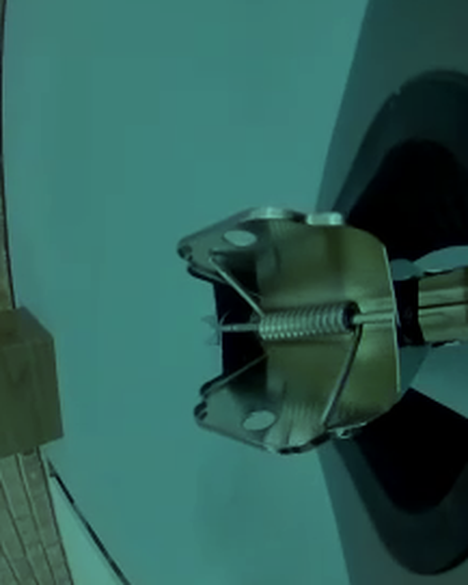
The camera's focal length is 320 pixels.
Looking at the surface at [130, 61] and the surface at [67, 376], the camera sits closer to the surface at [130, 61].
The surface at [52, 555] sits 69.5 cm from the camera.
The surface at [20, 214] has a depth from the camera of 43.7 cm.
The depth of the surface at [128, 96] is 21.2 cm.
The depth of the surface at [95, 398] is 32.7 cm.
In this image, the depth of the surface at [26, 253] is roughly 43.6 cm.
